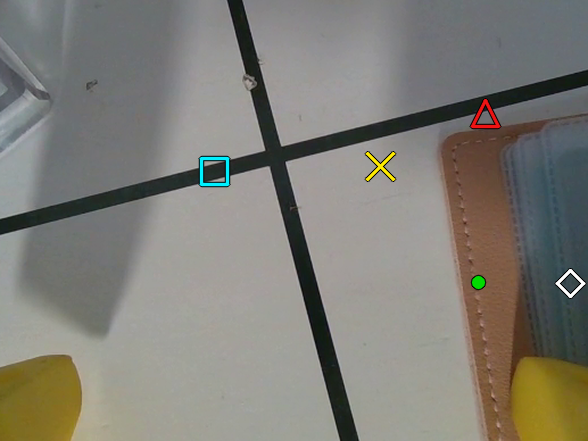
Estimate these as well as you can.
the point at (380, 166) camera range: 4.3 in
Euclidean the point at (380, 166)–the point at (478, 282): 1.4 in
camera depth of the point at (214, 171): 4.3 in
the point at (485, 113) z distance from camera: 4.3 in
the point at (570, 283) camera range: 3.7 in
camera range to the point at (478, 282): 3.9 in
